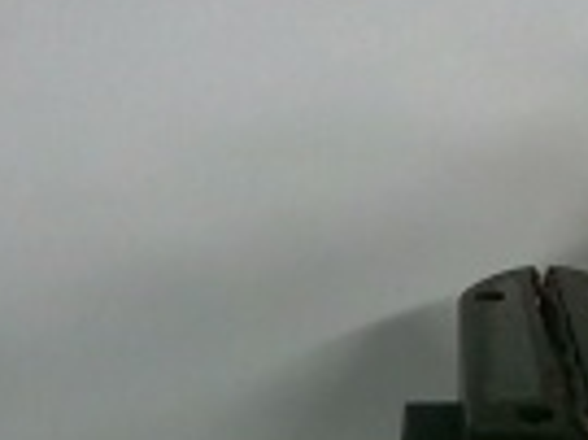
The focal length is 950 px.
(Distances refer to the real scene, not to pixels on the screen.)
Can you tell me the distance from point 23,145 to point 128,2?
1.12 inches

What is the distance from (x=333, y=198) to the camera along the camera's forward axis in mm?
131

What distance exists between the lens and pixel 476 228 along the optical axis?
0.417 feet

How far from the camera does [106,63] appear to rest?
0.474 feet

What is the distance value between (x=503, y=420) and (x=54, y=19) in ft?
0.330

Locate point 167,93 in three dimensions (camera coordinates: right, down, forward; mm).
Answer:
(-17, -17, 141)

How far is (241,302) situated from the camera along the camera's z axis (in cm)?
12.4

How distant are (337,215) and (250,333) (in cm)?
2.0

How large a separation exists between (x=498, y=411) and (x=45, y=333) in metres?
0.066

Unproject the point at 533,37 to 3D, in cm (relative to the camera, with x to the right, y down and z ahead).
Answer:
(3.7, -2.8, 14.4)

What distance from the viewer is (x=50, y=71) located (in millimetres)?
144

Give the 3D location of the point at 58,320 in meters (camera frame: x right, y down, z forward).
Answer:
(-0.029, 0.013, 0.124)

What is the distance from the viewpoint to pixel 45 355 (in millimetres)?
121

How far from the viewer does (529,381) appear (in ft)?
0.266

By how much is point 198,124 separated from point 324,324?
0.117 feet

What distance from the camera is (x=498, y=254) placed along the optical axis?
0.125m

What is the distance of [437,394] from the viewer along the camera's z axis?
113 mm
